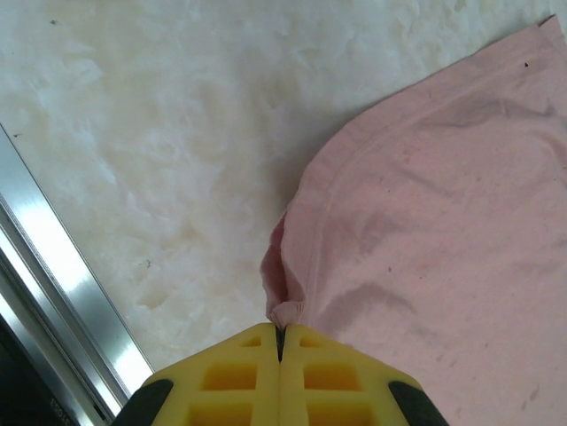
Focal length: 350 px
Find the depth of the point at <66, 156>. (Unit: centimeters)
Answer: Roughly 20.0 cm from the viewpoint.
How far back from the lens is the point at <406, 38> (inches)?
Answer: 10.4 in.
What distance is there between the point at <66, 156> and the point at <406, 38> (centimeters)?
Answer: approx 25.1 cm
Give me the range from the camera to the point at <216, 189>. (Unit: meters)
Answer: Roughly 0.231 m from the viewpoint.
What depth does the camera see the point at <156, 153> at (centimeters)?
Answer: Roughly 21.6 cm from the viewpoint.
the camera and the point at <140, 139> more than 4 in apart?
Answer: Yes.
